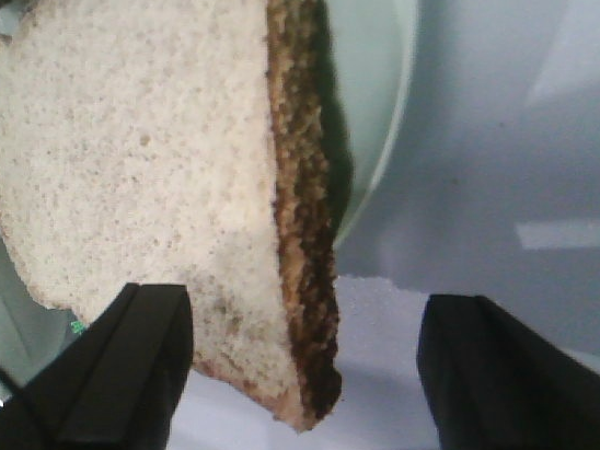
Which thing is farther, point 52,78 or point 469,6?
point 52,78

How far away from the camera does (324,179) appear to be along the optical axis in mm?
111

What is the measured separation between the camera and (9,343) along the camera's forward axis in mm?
208

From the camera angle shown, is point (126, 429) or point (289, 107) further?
point (289, 107)

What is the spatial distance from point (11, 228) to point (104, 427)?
5.41 inches

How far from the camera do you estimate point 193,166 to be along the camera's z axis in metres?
0.122

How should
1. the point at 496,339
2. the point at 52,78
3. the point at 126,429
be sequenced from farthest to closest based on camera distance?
the point at 52,78
the point at 496,339
the point at 126,429

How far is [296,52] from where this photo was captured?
0.338 feet

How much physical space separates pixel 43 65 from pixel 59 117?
1.5 cm

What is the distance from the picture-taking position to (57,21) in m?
0.143

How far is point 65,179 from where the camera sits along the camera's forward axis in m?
0.160

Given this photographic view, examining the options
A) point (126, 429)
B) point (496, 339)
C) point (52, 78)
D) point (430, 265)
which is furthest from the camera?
point (52, 78)

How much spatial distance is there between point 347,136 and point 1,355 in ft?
0.540

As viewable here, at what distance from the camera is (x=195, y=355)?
0.440 feet

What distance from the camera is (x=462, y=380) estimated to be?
0.087 metres

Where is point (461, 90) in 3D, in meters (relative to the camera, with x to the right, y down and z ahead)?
(0.032, -0.027, 0.106)

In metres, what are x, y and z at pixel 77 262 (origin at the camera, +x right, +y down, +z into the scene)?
(-0.069, 0.011, 0.167)

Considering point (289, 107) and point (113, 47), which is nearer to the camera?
point (289, 107)

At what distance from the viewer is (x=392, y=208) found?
13.0cm

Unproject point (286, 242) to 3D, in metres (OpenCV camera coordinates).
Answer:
(-0.003, 0.003, 0.106)

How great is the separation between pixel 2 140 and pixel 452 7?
0.146m

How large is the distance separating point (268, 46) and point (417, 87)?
0.106 feet

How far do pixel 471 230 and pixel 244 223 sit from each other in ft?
0.166
